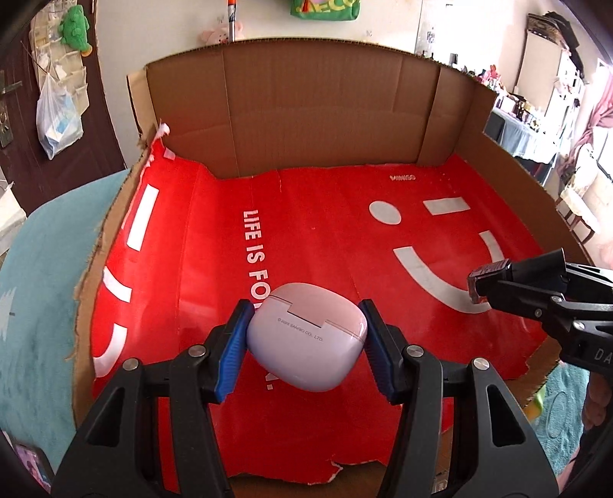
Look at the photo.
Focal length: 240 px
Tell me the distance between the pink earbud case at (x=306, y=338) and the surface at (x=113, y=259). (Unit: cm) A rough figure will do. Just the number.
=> 11
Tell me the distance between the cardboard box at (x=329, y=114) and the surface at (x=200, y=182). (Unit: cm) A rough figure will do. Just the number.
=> 13
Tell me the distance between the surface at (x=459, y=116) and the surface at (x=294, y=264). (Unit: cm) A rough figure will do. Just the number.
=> 27
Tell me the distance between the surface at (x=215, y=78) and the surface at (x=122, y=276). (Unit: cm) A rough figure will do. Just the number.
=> 16
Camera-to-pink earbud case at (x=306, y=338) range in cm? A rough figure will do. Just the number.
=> 9
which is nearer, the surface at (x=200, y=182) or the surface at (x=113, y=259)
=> surface at (x=113, y=259)
